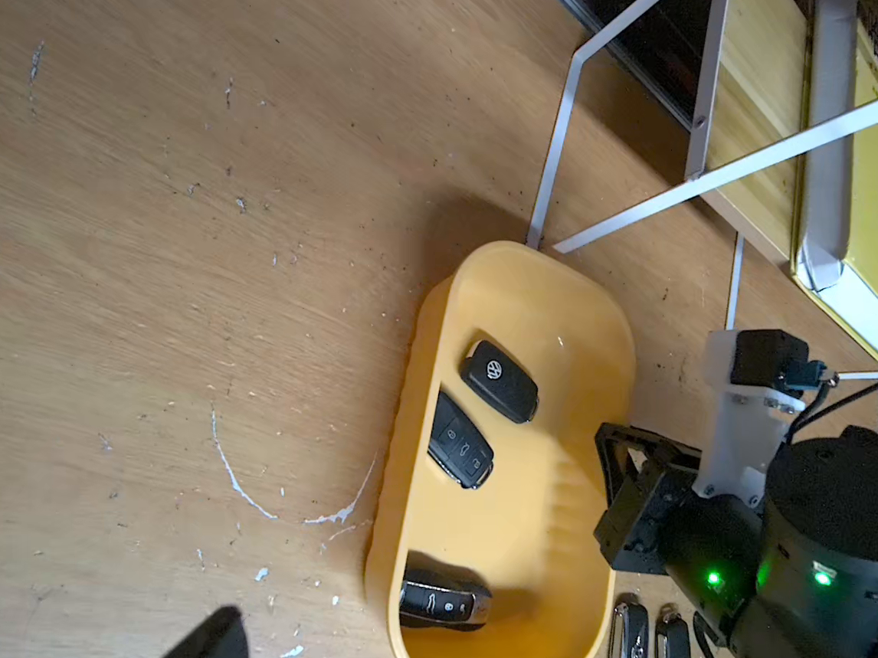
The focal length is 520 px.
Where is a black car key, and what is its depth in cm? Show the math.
Pixel: (495, 378)
Endpoints: (468, 356), (536, 409)
Size in pixels = sqrt((536 - 468)^2 + (409 - 356)^2) = 86 px
True size: about 6.7 cm
Distance from the camera = focal length * true size / size in pixels = 520 * 6.7 / 86 = 40.5 cm
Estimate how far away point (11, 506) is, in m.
0.233
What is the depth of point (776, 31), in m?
0.360
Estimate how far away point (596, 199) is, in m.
0.487
